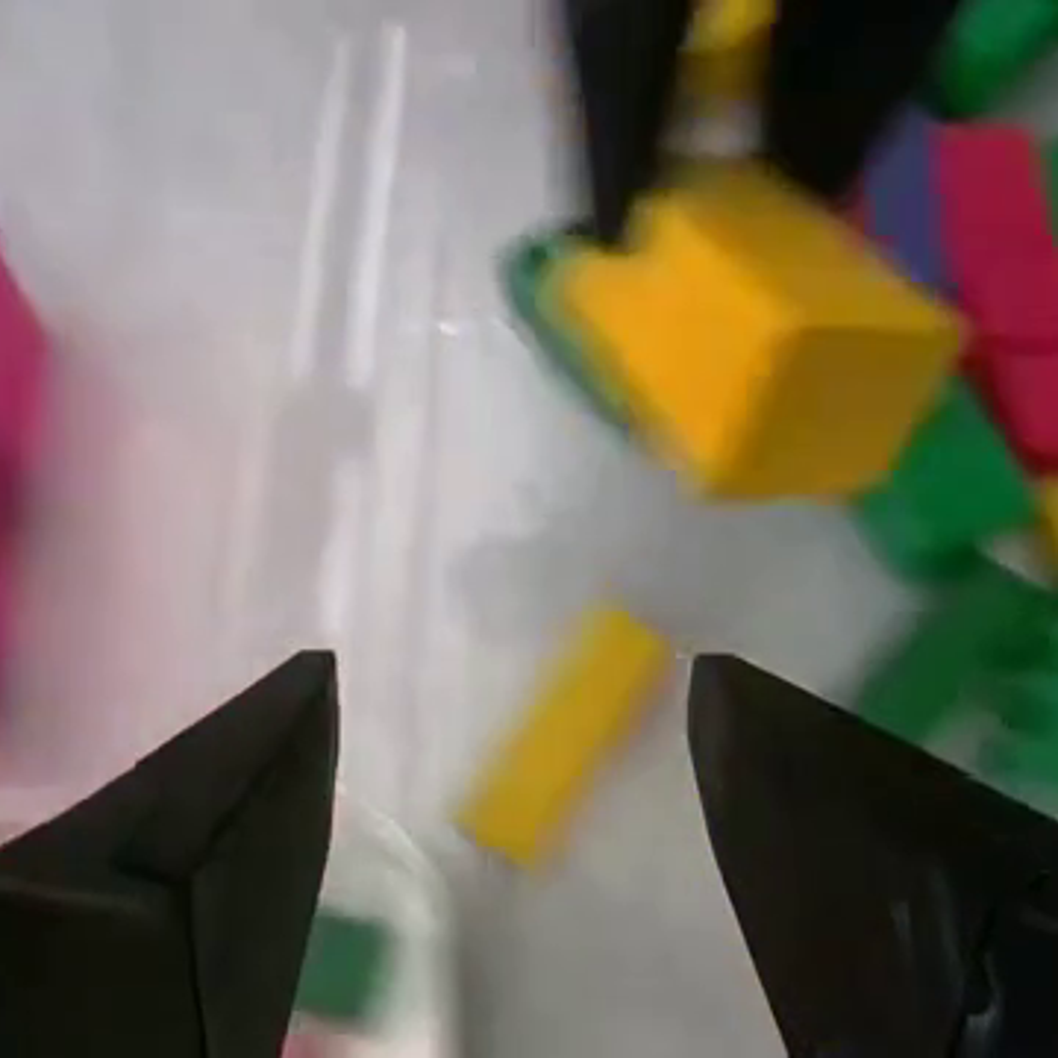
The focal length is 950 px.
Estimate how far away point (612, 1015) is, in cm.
24.0
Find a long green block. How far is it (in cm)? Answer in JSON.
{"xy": [977, 627], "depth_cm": 24.6}
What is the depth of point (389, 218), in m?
0.337
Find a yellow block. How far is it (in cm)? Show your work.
Location: (592, 695)
Edge pixels: (491, 848), (642, 624)
Apparent span = √((642 - 491)² + (848 - 624)²) = 270 px
Actual span ≈ 7.2 cm
Distance = focal length · actual span / apparent span = 950 · 7.2 / 270 = 25.3 cm
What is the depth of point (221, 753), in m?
0.078
